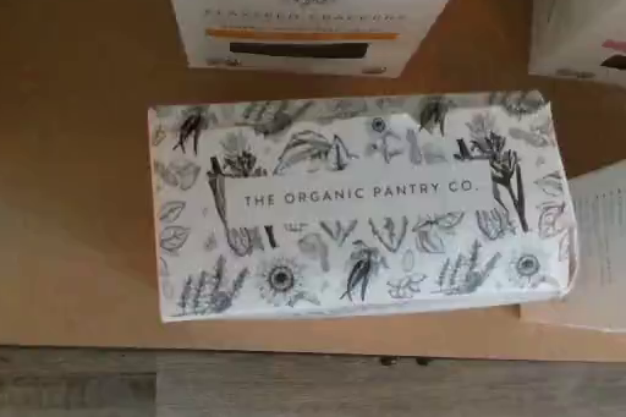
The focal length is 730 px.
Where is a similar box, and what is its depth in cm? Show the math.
Pixel: (350, 207)
Edges: (155, 214), (569, 198)
Size in the image = √((569 - 155)² + (214 - 198)²) = 414 px
Real size ≈ 11.9 cm
Depth = focal length × real size / size in the image = 730 × 11.9 / 414 = 21.0 cm
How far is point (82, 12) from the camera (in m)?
0.42
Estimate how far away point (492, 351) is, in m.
0.39
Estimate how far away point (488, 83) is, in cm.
41.9
